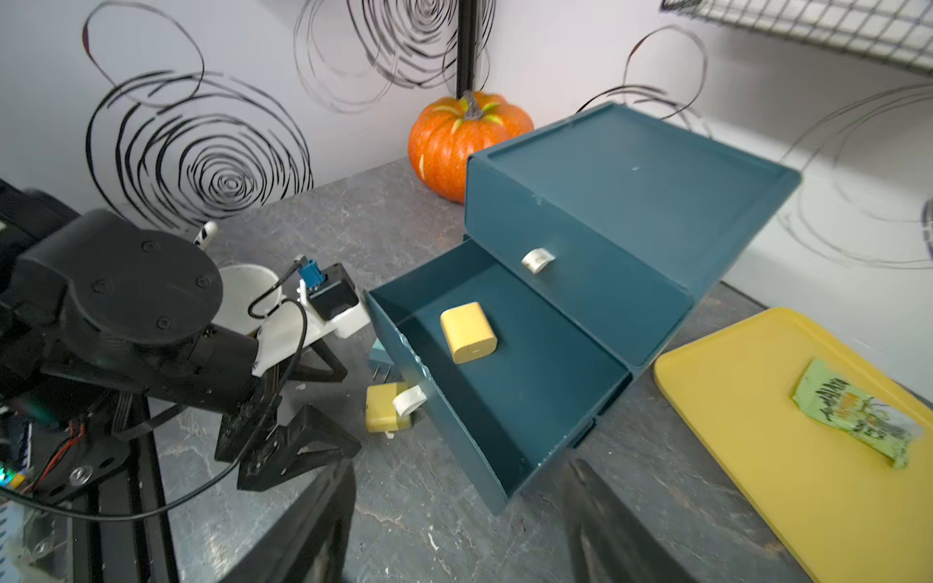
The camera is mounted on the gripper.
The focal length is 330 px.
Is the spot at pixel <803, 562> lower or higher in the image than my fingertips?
In the image, the spot at pixel <803, 562> appears lower than the fingertips.
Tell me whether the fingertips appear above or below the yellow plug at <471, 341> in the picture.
In the picture, the fingertips are below the yellow plug at <471, 341>.
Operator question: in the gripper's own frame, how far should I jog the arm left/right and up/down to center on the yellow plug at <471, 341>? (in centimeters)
The alignment correction needed for the yellow plug at <471, 341> in the gripper's own frame is 1.1 cm right and 8.0 cm down.
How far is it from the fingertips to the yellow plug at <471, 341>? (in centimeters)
Right now, the yellow plug at <471, 341> is 19.6 cm from the gripper tips.
